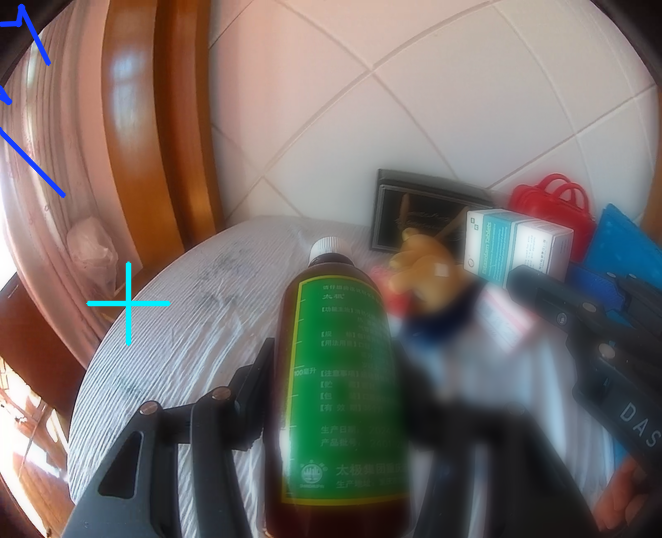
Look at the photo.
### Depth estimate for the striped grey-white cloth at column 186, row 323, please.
40.8 centimeters

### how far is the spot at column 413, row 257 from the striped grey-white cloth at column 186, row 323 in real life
42.1 centimeters

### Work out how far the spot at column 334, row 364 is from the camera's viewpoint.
8.2 centimeters

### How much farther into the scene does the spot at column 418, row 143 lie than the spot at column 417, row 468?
29.9 centimeters

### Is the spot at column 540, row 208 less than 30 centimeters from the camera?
nope

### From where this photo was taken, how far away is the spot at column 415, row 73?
42.7 centimeters

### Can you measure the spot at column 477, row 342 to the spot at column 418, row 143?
47.3 centimeters

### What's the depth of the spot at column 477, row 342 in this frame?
38.9 centimeters

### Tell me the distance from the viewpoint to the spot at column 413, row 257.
41.5 centimeters

